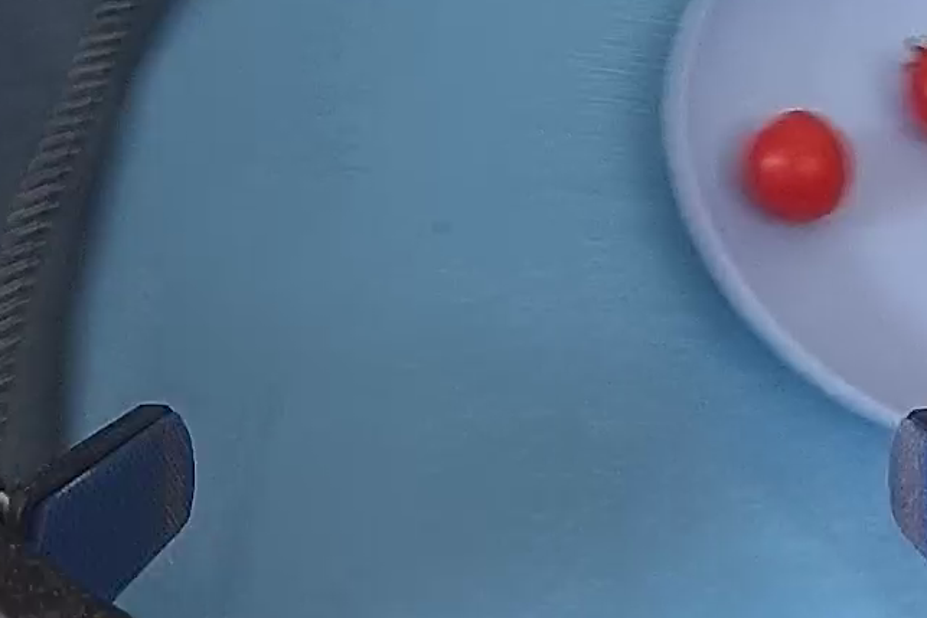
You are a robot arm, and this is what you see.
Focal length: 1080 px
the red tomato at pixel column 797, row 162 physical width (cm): 3.1
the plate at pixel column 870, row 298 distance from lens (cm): 29.1
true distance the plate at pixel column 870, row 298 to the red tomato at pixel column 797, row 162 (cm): 4.4
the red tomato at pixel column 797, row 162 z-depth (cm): 29.2
